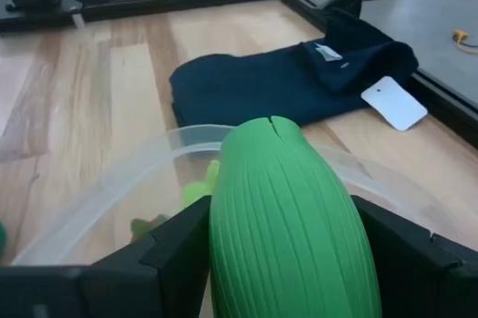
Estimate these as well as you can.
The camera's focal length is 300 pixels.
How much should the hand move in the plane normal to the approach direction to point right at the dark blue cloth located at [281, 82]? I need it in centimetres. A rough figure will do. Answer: Move 2 cm right and 2 cm up.
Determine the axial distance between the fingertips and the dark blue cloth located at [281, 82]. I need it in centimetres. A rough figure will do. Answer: Around 19 cm forward.
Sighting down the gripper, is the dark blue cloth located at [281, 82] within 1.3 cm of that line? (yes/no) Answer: No
